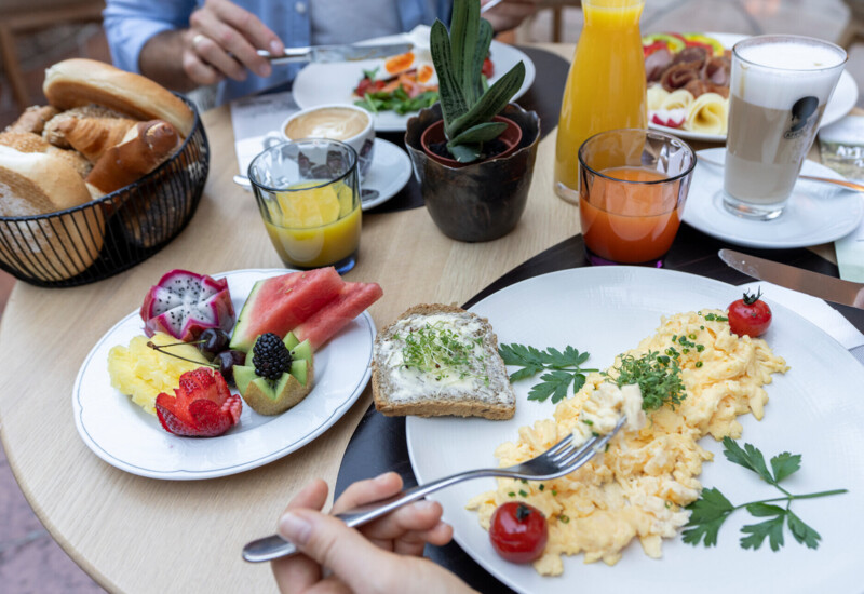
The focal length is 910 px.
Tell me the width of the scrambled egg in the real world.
Somewhere near 9 centimeters.
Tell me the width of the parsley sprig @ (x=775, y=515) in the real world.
Somewhere near 6 centimeters.
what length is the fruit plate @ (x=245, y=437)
I'd put the fruit plate @ (x=245, y=437) at 17 centimeters.
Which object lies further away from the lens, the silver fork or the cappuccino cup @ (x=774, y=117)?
Looks like the cappuccino cup.
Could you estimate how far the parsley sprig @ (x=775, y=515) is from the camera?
I'd estimate 48 centimeters.
